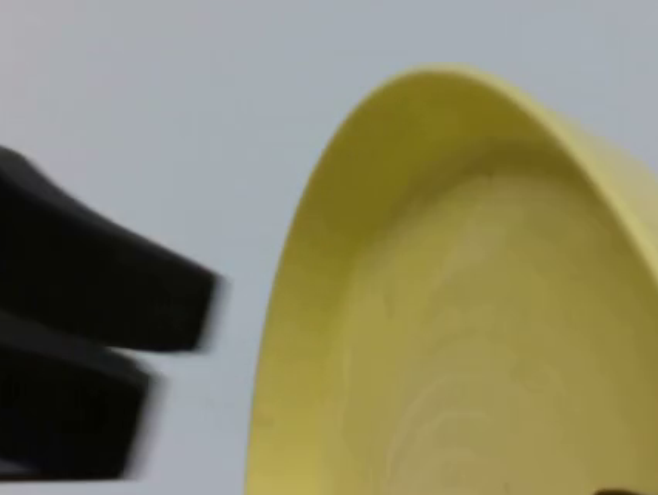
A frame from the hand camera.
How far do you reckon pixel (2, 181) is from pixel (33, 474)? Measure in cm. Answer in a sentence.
The segment joining pixel (2, 181) and pixel (33, 474) has a length of 8 cm.
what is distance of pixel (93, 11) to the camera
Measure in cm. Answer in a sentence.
In this image, the depth of pixel (93, 11) is roughly 61 cm.
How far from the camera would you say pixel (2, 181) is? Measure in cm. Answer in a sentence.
In camera coordinates, pixel (2, 181) has a depth of 21 cm.
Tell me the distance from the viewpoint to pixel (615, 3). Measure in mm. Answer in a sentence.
Pixel (615, 3) appears at a camera distance of 520 mm.
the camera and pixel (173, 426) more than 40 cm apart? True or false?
True.
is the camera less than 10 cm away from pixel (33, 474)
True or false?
False.
